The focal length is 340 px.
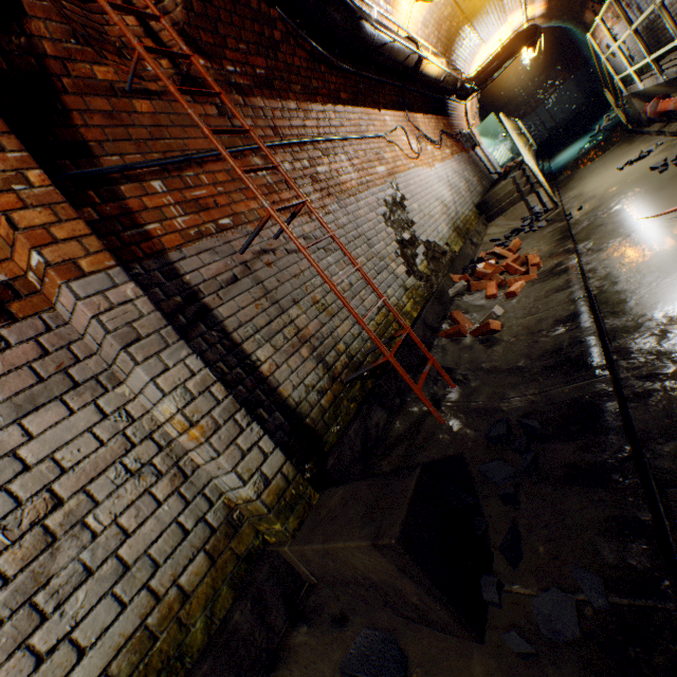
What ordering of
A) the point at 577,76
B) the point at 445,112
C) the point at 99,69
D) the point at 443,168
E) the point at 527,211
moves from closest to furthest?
the point at 99,69, the point at 527,211, the point at 443,168, the point at 445,112, the point at 577,76

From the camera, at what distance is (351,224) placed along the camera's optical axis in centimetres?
383

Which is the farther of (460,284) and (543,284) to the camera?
(460,284)

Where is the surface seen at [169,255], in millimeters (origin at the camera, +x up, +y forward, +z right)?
(518, 2111, -1052)

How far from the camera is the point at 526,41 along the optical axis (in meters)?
10.1

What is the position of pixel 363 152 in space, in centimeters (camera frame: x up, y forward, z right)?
(269, 490, 36)

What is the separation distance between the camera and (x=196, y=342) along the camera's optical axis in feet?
6.52

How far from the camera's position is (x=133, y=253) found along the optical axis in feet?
6.42

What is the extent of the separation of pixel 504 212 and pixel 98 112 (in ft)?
25.5

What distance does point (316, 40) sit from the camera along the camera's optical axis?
420 centimetres

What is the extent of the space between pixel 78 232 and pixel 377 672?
7.29ft

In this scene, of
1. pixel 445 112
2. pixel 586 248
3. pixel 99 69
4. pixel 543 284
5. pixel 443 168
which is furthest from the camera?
pixel 445 112

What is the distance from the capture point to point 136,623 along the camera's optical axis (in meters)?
1.32

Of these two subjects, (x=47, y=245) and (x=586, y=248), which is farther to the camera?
(x=586, y=248)

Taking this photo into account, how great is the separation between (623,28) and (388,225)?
11549 mm

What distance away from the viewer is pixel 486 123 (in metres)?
13.9

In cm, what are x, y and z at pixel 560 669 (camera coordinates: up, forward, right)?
(-104, 107, 70)

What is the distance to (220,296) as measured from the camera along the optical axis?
2236mm

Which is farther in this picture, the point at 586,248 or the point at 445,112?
the point at 445,112

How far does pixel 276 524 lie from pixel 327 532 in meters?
0.29

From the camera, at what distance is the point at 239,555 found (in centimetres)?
165

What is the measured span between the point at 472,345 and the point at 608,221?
2.89 metres

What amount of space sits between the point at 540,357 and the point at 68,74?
360 centimetres
